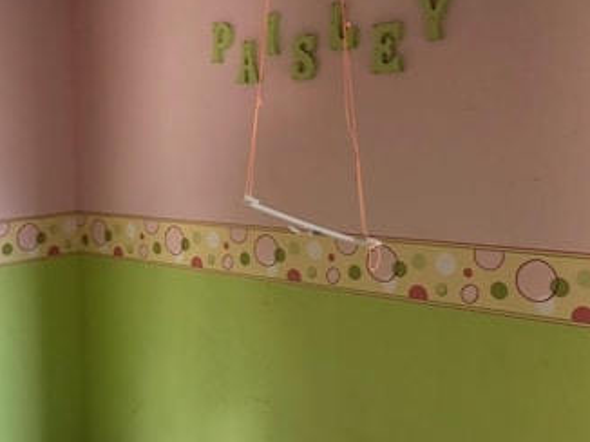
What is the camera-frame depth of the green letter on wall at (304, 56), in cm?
243.6
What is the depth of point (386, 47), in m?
2.23
